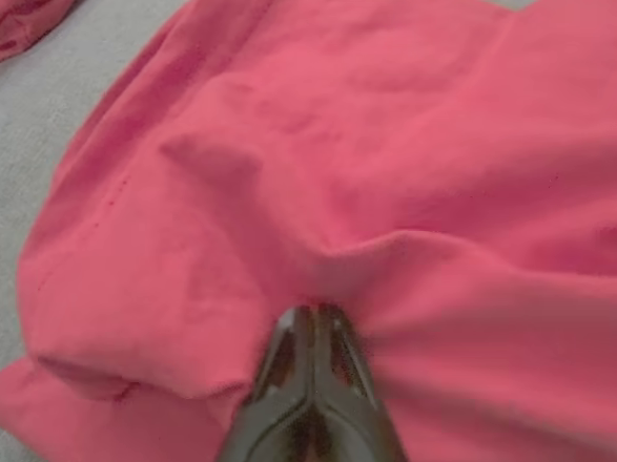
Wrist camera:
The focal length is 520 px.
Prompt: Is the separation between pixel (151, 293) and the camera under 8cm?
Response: no

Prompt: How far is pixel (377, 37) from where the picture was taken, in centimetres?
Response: 13.8cm

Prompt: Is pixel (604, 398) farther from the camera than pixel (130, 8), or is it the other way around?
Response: pixel (130, 8)

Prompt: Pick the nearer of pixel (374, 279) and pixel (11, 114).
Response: pixel (374, 279)

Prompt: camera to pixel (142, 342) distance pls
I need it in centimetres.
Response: 9.6cm

